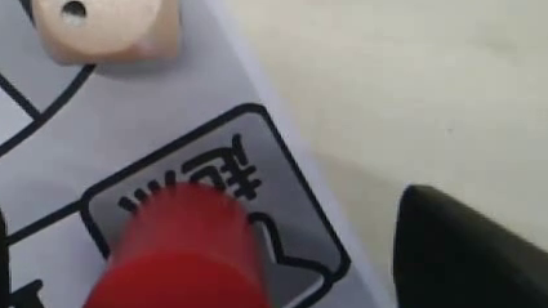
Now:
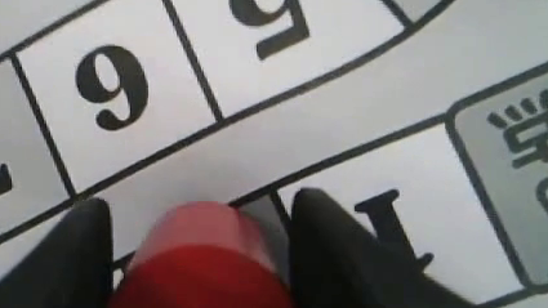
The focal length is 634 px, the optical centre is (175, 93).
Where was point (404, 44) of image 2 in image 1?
[34, 136]
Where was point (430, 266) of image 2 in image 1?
out of view
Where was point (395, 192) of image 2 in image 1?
[38, 282]
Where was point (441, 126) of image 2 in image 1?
[76, 214]
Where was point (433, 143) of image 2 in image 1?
[70, 231]
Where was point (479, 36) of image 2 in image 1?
[102, 124]
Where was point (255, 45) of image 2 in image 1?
out of view
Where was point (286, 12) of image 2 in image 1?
out of view
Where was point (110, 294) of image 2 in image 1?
on the gripper
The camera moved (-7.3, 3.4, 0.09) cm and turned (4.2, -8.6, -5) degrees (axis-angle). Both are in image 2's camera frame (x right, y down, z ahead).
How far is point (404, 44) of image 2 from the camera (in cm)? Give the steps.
Same point in image 1: (34, 136)
Lens distortion: small
Corrected for the turn = (34, 136) rotated by (-4.2, 8.6, 5) degrees = (125, 173)
Shift in x = 125 - 404 = -279 px
Pixels from centre = 125 - 175 = -50 px
Depth = (focal length × move right - pixels from centre × move ahead) / shift = (634 × (-7.3) - (-50) × 0.09) / (-279) = (-4628.2 - (-4.5)) / (-279) = -4623.7 / (-279) = 16.6 cm
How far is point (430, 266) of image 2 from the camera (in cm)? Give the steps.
Same point in image 1: out of view, so can't triangulate
Depth by eye ≈ 16.5 cm
